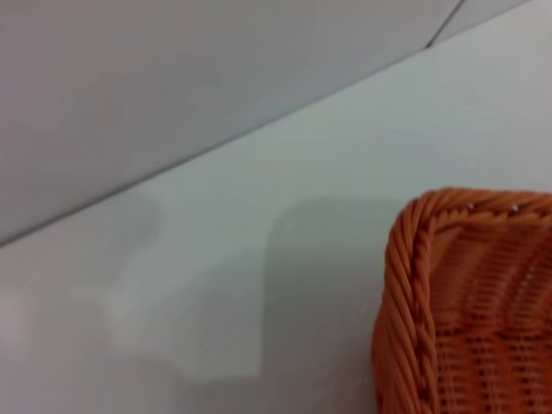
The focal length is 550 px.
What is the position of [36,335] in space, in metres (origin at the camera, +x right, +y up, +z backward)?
(-0.106, -0.057, -0.243)

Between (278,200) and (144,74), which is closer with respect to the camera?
(144,74)

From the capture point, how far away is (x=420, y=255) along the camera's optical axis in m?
0.209

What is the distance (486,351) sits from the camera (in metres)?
0.282

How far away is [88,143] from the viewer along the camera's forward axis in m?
0.224

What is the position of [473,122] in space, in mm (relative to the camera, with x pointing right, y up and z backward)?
(124, 53, -351)

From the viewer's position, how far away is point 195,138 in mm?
277

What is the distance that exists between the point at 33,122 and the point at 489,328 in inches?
9.20

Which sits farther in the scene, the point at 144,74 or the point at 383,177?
the point at 383,177

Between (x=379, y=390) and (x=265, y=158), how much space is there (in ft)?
0.438

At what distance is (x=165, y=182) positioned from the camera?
0.286m

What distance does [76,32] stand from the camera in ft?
0.549

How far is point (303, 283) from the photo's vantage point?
28.1cm

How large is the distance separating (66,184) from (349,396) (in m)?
0.164

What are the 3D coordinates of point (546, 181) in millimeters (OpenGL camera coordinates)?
(167, 16, -345)

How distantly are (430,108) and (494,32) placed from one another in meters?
0.091

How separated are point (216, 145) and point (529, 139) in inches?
7.96

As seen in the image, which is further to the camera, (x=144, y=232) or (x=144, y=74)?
(x=144, y=232)

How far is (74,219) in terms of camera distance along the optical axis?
0.267 metres

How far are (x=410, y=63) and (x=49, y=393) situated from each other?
281 millimetres

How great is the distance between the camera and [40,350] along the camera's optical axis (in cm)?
24.1
